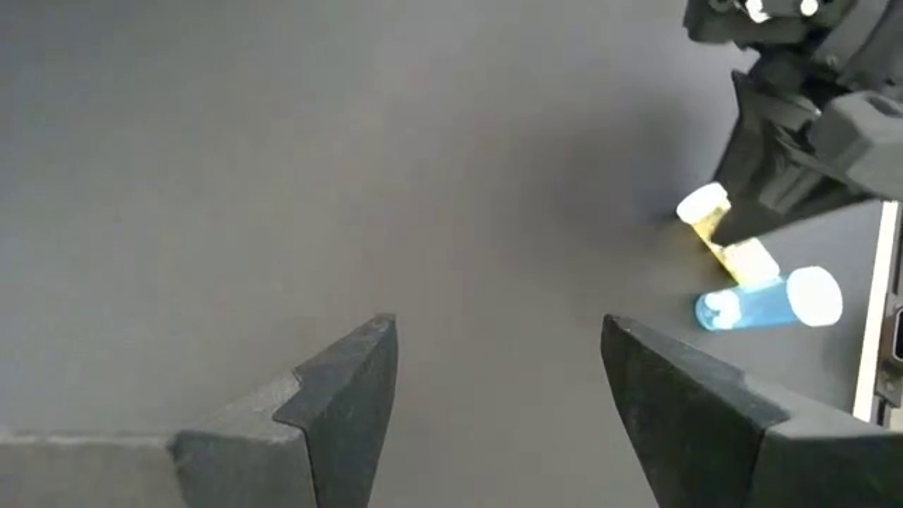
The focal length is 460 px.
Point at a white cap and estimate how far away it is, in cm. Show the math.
Location: (813, 288)
Opposite edges: (809, 267), (820, 325)
Size in pixels = sqrt((820 - 809)^2 + (325 - 267)^2) = 59 px
Real size: about 2.7 cm
Depth = focal length * real size / size in pixels = 460 * 2.7 / 59 = 21.1 cm
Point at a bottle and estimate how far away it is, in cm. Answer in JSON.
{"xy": [748, 261], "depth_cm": 26.2}
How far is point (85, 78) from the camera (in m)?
0.182
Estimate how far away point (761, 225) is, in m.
0.234
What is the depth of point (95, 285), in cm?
16.7
